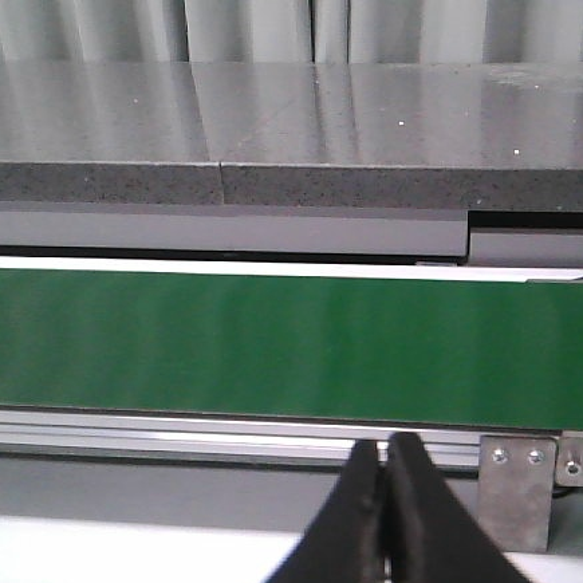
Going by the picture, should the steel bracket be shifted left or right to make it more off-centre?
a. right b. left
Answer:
a. right
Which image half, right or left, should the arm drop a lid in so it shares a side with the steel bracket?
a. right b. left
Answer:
a. right
